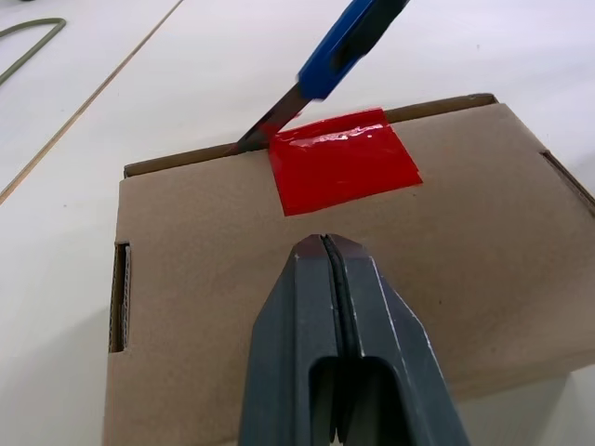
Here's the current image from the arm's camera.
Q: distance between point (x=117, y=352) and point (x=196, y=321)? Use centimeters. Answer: 2.1 cm
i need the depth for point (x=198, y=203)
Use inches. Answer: 4.7 in
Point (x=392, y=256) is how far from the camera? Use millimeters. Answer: 105 mm
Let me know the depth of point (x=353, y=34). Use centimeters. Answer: 11.3 cm
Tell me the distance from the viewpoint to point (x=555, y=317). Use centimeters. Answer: 9.0 cm
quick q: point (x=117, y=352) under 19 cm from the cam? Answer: yes
